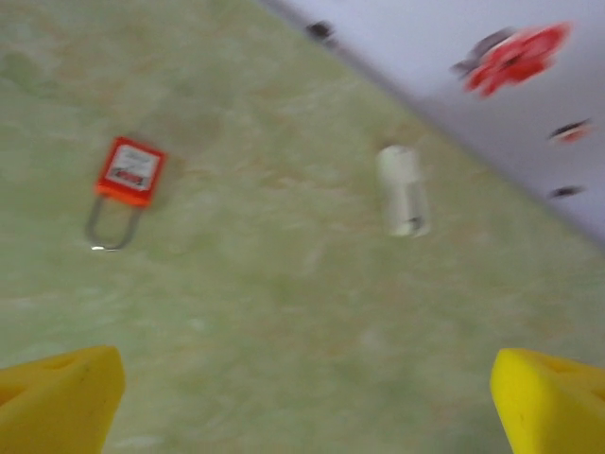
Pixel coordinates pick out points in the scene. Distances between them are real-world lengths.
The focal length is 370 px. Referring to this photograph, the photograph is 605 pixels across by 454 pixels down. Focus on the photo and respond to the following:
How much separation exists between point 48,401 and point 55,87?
0.987 ft

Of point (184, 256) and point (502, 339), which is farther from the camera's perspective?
point (502, 339)

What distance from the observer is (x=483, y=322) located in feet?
1.53

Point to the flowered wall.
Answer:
[424,38]

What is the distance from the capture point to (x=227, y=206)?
0.34m

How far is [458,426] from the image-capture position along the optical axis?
1.321 feet

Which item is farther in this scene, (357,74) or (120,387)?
(357,74)

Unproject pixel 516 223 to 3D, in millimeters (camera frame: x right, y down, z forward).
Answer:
(326, -5, 562)

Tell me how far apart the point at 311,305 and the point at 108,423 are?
0.27 metres

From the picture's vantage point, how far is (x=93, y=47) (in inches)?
12.25

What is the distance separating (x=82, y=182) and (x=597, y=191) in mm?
728

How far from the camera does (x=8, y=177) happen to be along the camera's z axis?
0.848 ft

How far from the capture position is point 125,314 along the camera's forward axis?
0.895 feet

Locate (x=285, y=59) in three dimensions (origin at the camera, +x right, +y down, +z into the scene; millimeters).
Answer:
(-20, -188, 415)

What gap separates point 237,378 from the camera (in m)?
0.30

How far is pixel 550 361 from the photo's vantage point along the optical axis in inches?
3.19

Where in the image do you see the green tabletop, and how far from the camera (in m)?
(284,284), 0.343 m

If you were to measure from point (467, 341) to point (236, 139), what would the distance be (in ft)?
1.16

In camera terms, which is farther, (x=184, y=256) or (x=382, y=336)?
(x=382, y=336)
